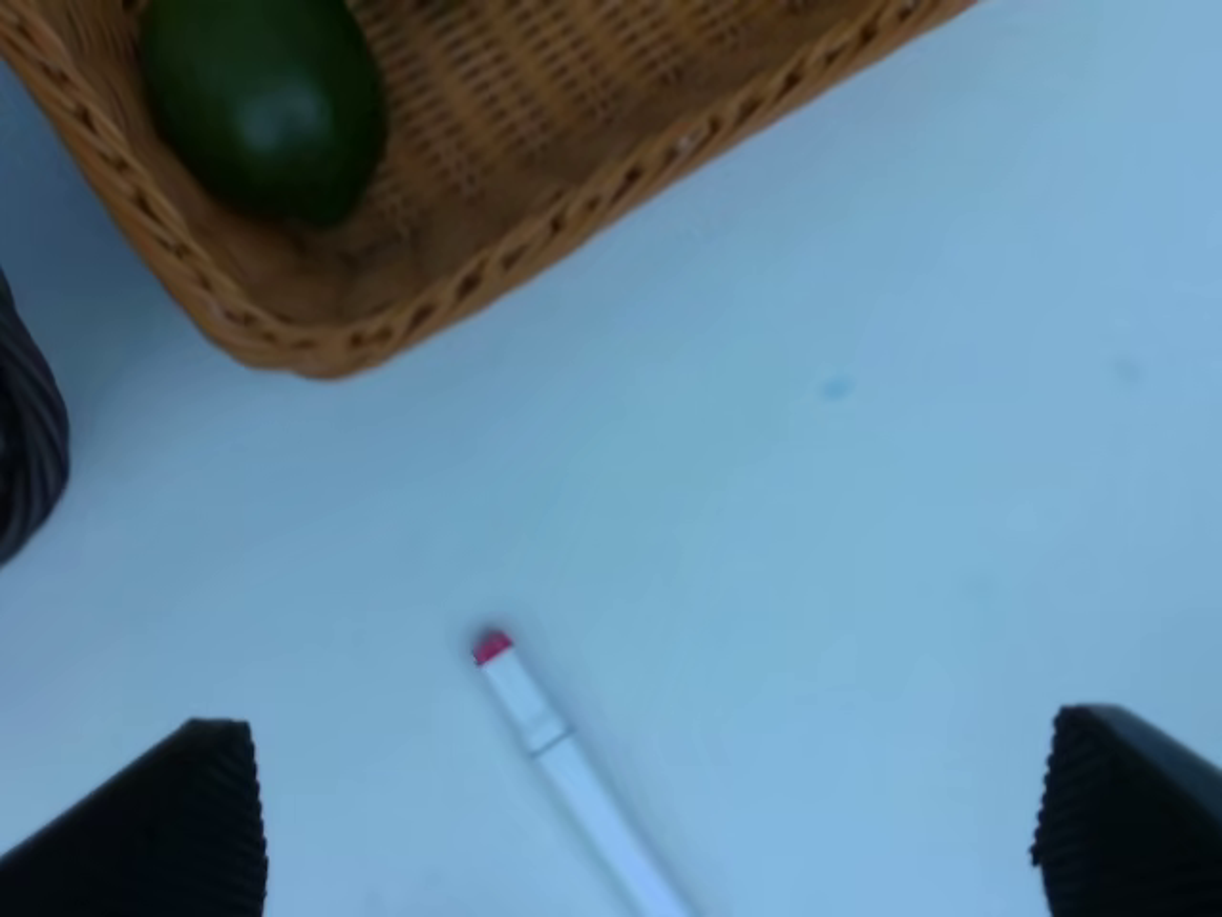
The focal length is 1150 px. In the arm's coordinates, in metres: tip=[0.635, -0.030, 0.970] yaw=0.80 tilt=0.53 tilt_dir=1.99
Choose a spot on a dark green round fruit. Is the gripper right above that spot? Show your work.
Dark green round fruit: pixel (264, 86)
Going straight down, the gripper lands at: (467, 624)
Offset right in the image ≈ -0.055 m
Offset up in the image ≈ 0.137 m
Image right, in the arm's axes = (cos(yaw), sin(yaw)) = (cos(0.80), sin(0.80)) = (0.697, 0.717)
Image up, in the arm's axes = (-sin(yaw), cos(yaw)) = (-0.717, 0.697)
Move = offset right × image right + offset up × image up = -0.055 × (0.697, 0.717) + 0.137 × (-0.717, 0.697) = (-0.137, 0.056) m
New position = tip + move = (0.635, -0.030) + (-0.137, 0.056) = (0.498, 0.026) m
Distance to move = √((-0.137)² + 0.056²) = 0.148 m
Lined up (within 0.02 m)? 0.148 ≥ 0.02, so no
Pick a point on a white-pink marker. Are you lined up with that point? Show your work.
White-pink marker: pixel (548, 740)
Going straight down, the gripper lands at: (467, 624)
Offset right in the image ≈ 0.026 m
Offset up in the image ≈ -0.035 m
Image right, in the arm's axes = (cos(yaw), sin(yaw)) = (cos(0.80), sin(0.80)) = (0.697, 0.717)
Image up, in the arm's axes = (-sin(yaw), cos(yaw)) = (-0.717, 0.697)
Move = offset right × image right + offset up × image up = 0.026 × (0.697, 0.717) + (-0.035) × (-0.717, 0.697) = (0.043, -0.006) m
New position = tip + move = (0.635, -0.030) + (0.043, -0.006) = (0.678, -0.036) m
Distance to move = √(0.043² + (-0.006)²) = 0.043 m
Lined up (within 0.02 m)? 0.043 ≥ 0.02, so no
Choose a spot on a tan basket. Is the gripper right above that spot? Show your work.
Tan basket: pixel (548, 113)
Going straight down, the gripper lands at: (467, 624)
Offset right in the image ≈ 0.023 m
Offset up in the image ≈ 0.152 m
Image right, in the arm's axes = (cos(yaw), sin(yaw)) = (cos(0.80), sin(0.80)) = (0.697, 0.717)
Image up, in the arm's axes = (-sin(yaw), cos(yaw)) = (-0.717, 0.697)
Move = offset right × image right + offset up × image up = 0.023 × (0.697, 0.717) + 0.152 × (-0.717, 0.697) = (-0.093, 0.122) m
New position = tip + move = (0.635, -0.030) + (-0.093, 0.122) = (0.542, 0.092) m
Distance to move = √((-0.093)² + 0.122²) = 0.153 m
Lined up (within 0.02 m)? 0.153 ≥ 0.02, so no
